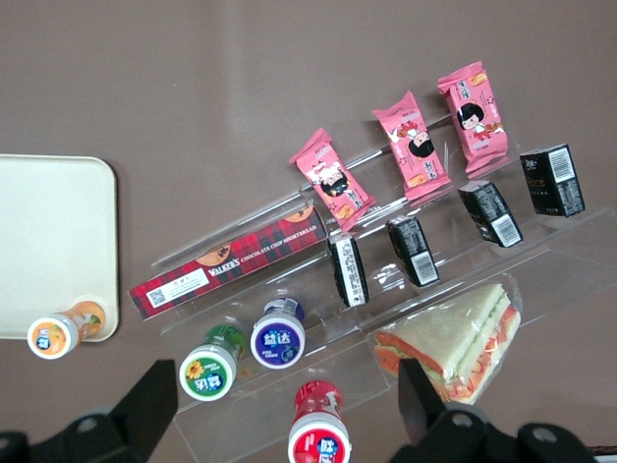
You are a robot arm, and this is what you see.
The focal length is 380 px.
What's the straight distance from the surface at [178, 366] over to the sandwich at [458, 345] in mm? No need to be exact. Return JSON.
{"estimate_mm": 416}
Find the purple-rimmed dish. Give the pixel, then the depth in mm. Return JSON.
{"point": null, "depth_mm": null}
